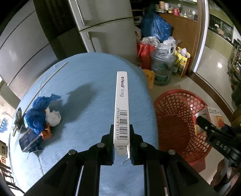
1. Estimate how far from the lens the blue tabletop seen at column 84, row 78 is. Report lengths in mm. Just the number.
304
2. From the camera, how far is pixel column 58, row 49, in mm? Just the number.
934
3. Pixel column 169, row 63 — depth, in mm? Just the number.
746
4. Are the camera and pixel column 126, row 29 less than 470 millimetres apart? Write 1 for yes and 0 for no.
0
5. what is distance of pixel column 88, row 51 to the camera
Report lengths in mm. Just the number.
692
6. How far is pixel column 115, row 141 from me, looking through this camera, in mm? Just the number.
76
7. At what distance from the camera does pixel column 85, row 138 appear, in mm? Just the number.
183
